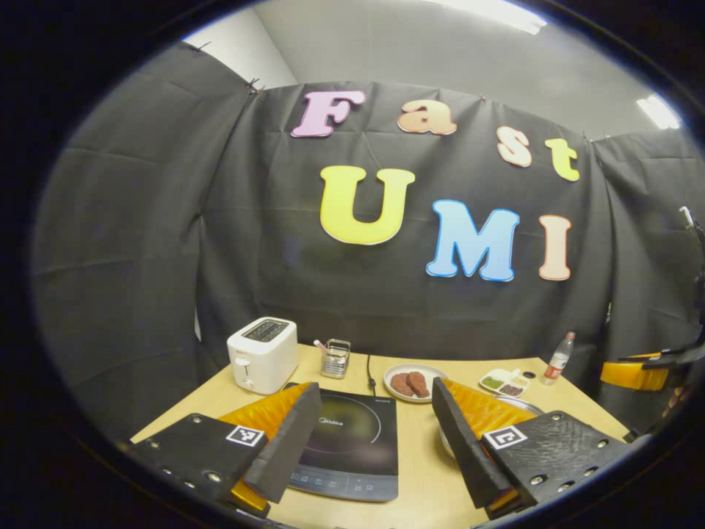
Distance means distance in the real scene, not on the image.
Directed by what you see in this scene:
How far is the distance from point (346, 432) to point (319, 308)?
1.866 ft

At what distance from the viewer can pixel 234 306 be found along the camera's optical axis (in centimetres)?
93.3

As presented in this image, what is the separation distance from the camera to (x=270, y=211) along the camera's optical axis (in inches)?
35.31

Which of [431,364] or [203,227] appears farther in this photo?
[203,227]

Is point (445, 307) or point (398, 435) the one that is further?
point (445, 307)

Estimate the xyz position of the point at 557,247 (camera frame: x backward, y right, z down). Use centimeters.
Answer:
(-74.8, 90.2, -9.8)

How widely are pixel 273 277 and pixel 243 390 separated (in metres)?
0.51

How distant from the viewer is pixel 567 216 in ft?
2.39

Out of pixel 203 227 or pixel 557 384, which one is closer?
pixel 557 384

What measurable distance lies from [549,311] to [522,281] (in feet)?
0.82

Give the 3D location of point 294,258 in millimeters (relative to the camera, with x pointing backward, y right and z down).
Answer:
(-893, -225, -28)

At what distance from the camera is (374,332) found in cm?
87.3

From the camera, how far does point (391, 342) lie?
2.846ft

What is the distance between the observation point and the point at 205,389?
0.48 metres

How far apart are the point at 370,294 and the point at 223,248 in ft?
2.21

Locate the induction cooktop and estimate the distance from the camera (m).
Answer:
[350, 445], 0.331 m

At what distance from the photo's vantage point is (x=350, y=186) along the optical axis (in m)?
0.85

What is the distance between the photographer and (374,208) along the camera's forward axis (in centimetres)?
84.7
